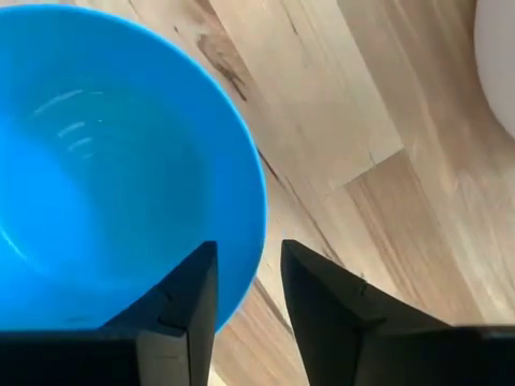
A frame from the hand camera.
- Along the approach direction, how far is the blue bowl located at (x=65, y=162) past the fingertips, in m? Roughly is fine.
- about 0.04 meters
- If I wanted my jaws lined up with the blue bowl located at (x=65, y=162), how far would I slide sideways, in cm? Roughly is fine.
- 7 centimeters left
